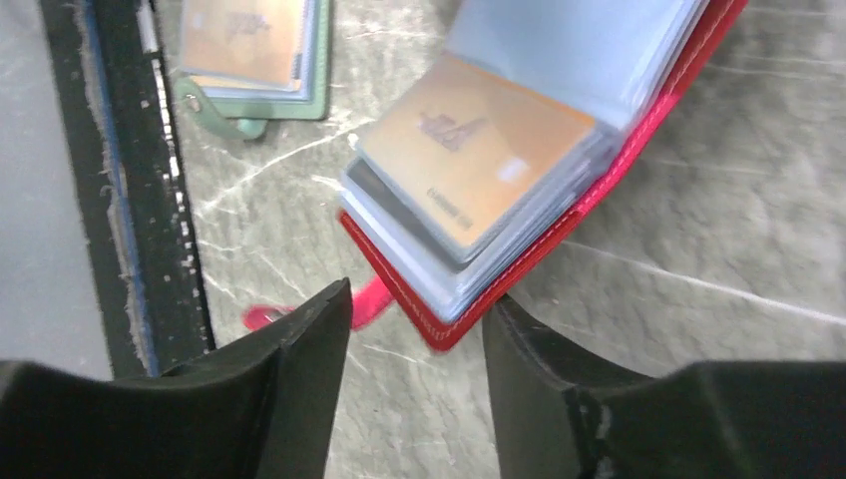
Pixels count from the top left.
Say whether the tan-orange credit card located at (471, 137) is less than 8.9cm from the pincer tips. yes
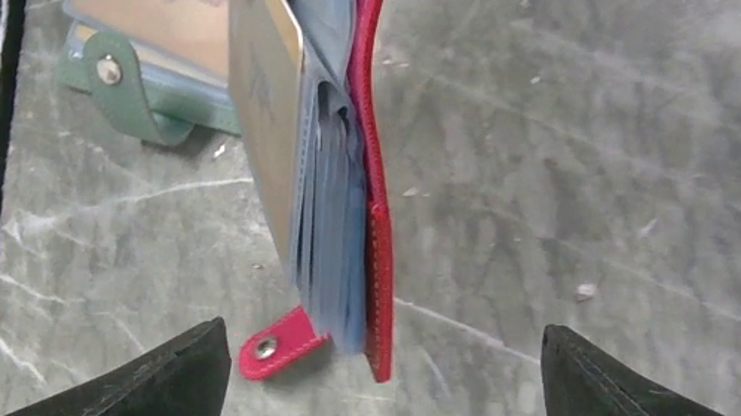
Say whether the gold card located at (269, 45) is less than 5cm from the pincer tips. no
